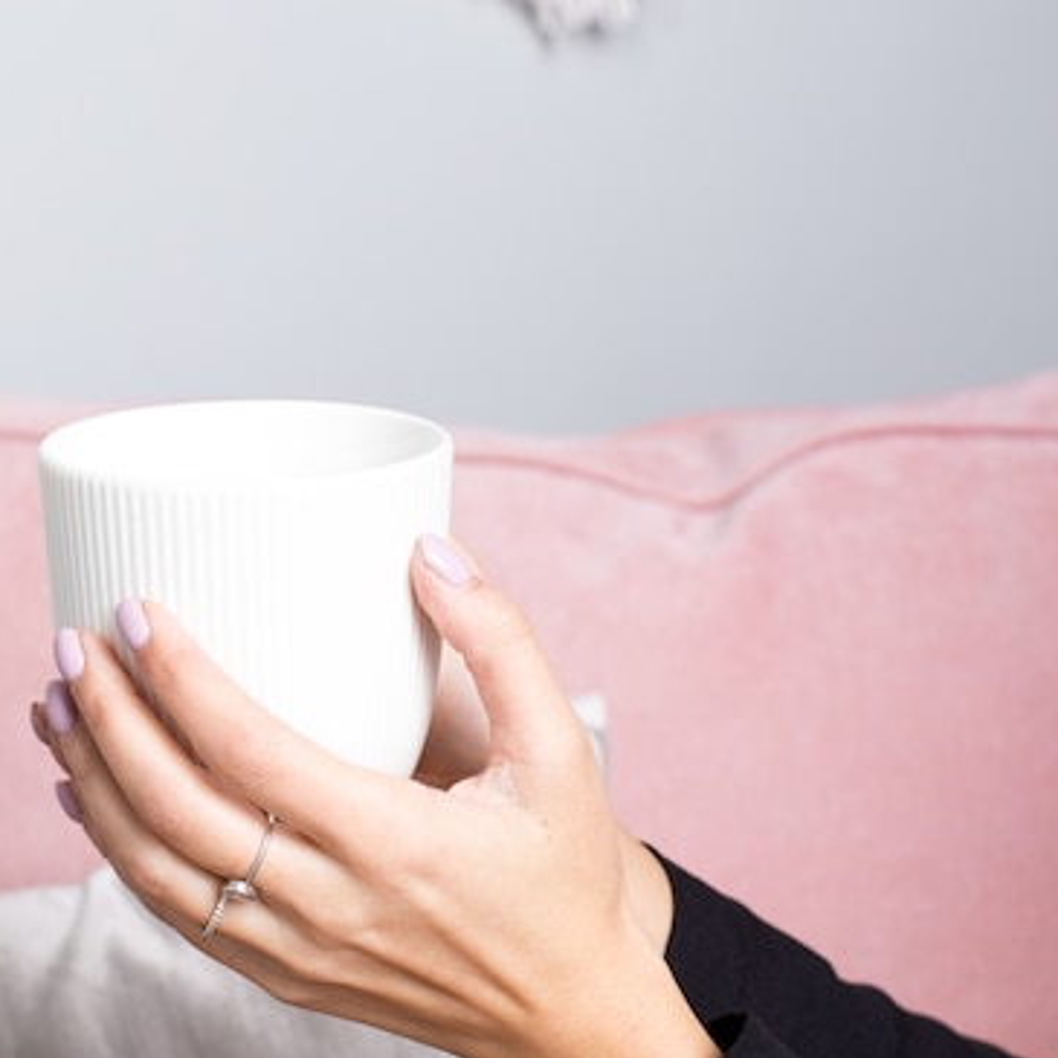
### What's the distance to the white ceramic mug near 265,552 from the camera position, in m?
0.596 m.

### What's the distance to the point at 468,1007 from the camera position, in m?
0.651 m.

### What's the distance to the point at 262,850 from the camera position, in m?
0.619 m.

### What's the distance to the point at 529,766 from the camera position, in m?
0.639 m.

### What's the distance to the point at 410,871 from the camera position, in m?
0.618 m.

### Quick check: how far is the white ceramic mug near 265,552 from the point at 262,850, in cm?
6.5 cm.

